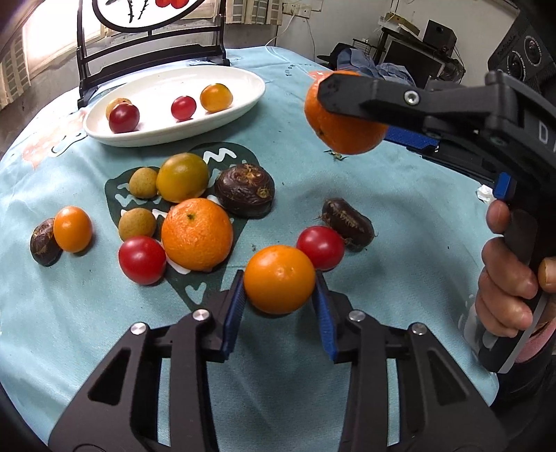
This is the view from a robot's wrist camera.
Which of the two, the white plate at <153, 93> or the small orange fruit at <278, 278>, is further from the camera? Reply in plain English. Farther: the white plate
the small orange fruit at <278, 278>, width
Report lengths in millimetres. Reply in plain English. I'd estimate 36 millimeters.
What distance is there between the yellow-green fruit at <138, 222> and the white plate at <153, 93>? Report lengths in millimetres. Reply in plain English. My estimate is 287 millimeters.
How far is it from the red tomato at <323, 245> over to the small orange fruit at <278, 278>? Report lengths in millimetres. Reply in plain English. 42 millimeters or so.
